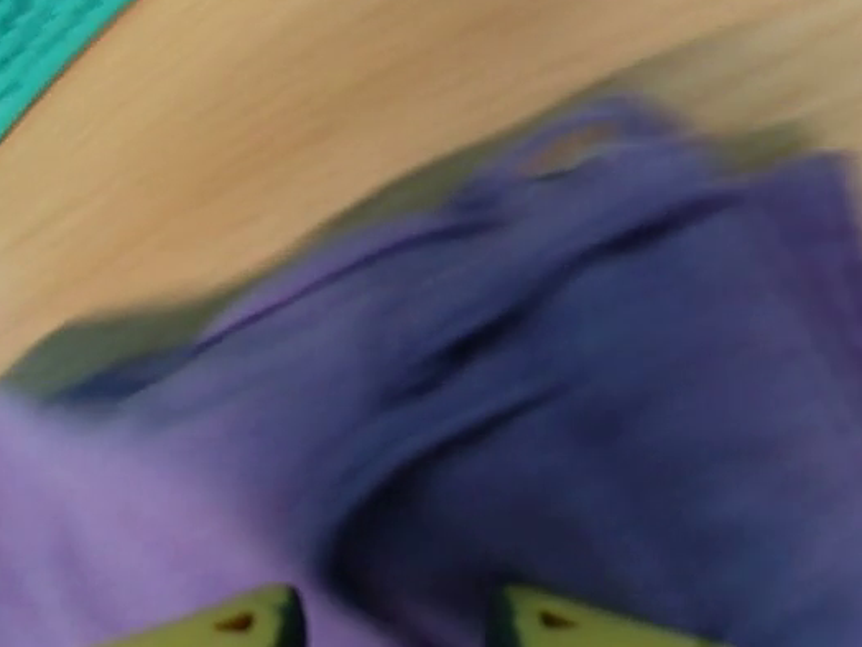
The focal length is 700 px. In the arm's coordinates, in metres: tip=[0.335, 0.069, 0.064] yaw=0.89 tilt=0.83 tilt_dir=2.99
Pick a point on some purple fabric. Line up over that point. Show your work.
Purple fabric: at (400, 476)
Spot straight below the gripper: (532, 549)
Offset right in the image ≈ -0.018 m
Offset up in the image ≈ 0.018 m
Image right, in the arm's axes = (cos(yaw), sin(yaw)) = (cos(0.89), sin(0.89)) = (0.629, 0.777)
Image up, in the arm's axes = (-sin(yaw), cos(yaw)) = (-0.777, 0.629)
Move = offset right * image right + offset up * image up = -0.018 * (0.629, 0.777) + 0.018 * (-0.777, 0.629) = (-0.025, -0.003) m
Target = tip + move = (0.335, 0.069) + (-0.025, -0.003) = (0.310, 0.066) m
Length of the move = sqrt((-0.025)^2 + (-0.003)^2) = 0.025 m
Lined up before moving (within 0.02 m)? 0.025 >= 0.02, so no
